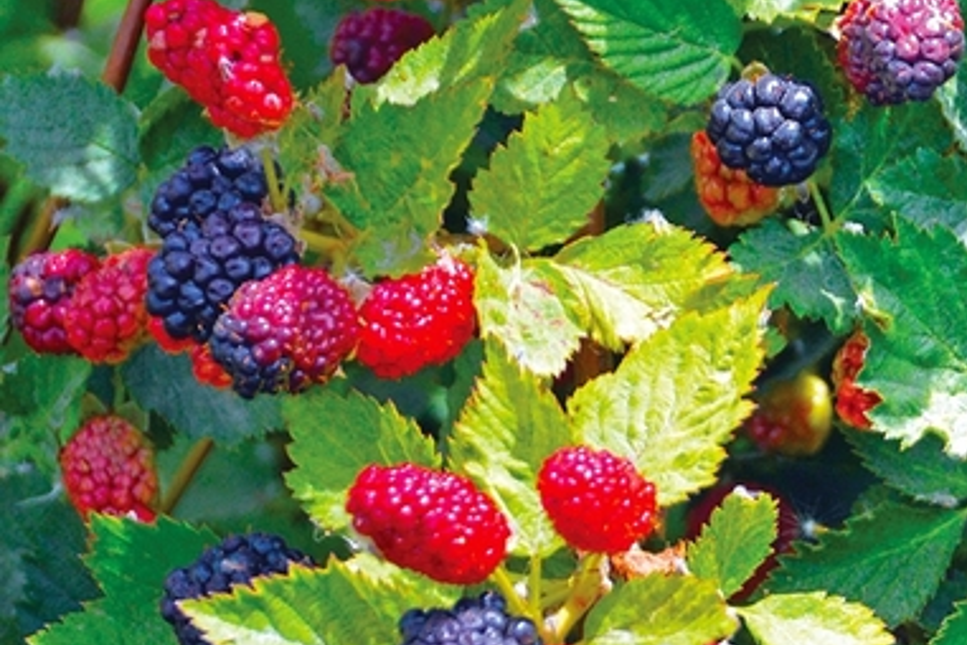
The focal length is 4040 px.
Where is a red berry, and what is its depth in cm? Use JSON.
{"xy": [432, 521], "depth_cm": 54.4}
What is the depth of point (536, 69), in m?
0.60
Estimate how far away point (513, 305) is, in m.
0.57
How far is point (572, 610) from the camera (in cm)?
57.4
